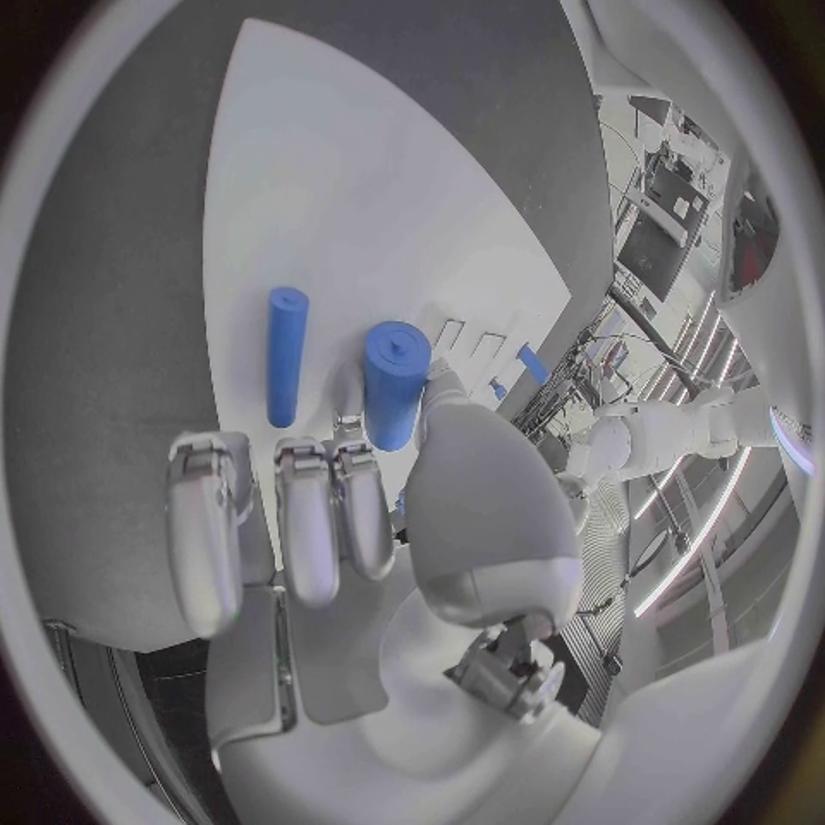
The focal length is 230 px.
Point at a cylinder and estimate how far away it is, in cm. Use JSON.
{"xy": [287, 308], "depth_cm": 7.2}
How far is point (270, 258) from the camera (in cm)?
6.8
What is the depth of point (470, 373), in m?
0.216
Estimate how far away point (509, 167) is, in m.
0.094
